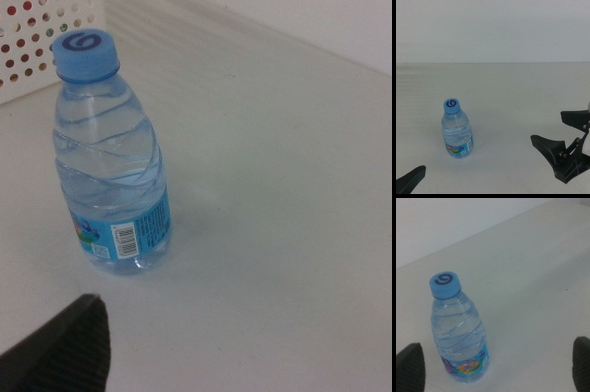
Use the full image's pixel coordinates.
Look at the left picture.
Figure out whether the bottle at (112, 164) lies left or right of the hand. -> left
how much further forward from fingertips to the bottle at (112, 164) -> 0.170 m
